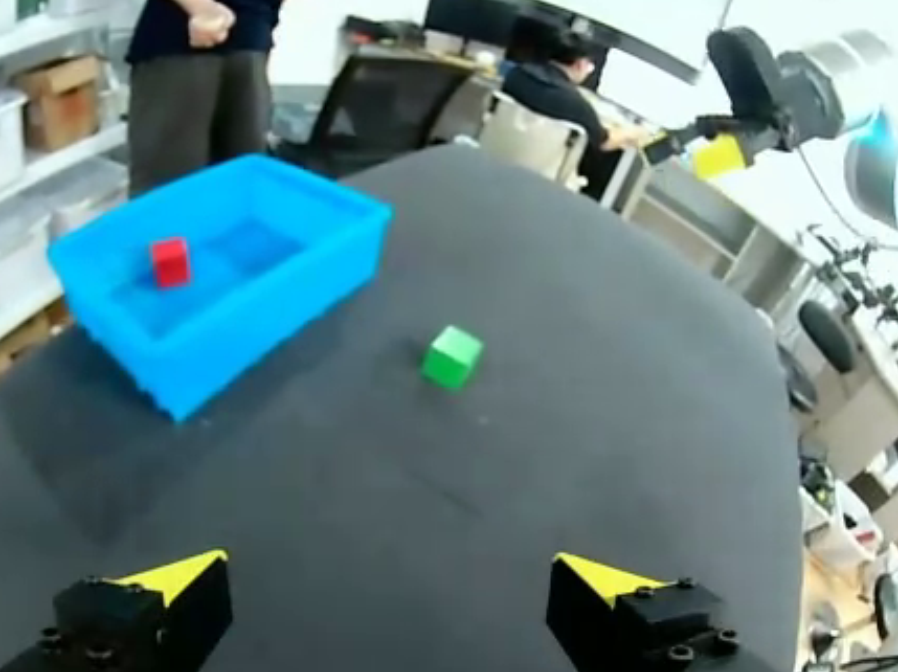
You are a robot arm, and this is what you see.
The green cube located at <453, 356> measures 0.035 m across.
Of the red cube located at <172, 262> and the box located at <235, 333>, the shallower in depth is the box.
In this image, the depth of the green cube located at <453, 356> is roughly 0.303 m.
